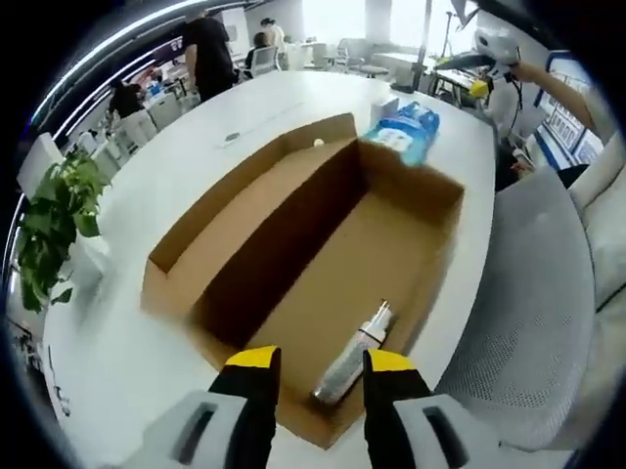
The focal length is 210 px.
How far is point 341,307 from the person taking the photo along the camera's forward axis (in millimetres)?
227

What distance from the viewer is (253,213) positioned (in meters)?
0.209

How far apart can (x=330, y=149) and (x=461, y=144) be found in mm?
406

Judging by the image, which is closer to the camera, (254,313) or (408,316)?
(408,316)

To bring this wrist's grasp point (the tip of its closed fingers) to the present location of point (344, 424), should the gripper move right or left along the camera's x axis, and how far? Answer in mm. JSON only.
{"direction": "right", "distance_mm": 19}

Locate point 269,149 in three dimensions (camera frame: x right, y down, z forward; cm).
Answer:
(-9.2, -18.4, 31.5)

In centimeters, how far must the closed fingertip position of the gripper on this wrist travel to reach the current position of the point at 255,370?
5.4

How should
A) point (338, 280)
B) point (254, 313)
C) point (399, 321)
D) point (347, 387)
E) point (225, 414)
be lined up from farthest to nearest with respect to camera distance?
point (338, 280) → point (254, 313) → point (399, 321) → point (347, 387) → point (225, 414)

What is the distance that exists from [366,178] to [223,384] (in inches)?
11.46

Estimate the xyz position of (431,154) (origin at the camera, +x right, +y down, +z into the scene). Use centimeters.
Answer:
(23.2, -21.3, 35.5)

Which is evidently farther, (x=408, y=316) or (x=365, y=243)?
(x=365, y=243)

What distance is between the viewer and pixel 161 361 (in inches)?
7.81

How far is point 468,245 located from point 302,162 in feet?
0.886

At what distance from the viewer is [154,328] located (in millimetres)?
220

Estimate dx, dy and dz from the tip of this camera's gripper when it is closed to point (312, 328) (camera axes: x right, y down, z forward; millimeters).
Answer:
(-9, 31, 94)

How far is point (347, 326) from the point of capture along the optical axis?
8.53 inches

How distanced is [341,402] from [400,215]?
25.2cm

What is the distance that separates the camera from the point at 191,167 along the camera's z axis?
38.5 cm

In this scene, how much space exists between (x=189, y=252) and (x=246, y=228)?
121 mm

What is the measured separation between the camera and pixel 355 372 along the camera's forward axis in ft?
0.553

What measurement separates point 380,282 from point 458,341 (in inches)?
5.14

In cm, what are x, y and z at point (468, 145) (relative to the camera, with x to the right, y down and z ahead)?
(38.6, -29.2, 38.6)

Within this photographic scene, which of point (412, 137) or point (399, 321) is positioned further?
point (412, 137)

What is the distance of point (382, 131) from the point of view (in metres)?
0.336

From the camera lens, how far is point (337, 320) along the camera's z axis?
22.0cm

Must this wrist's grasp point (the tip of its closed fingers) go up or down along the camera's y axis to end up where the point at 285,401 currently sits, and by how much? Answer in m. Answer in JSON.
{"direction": "down", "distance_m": 0.079}

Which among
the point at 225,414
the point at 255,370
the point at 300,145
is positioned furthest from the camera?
the point at 300,145
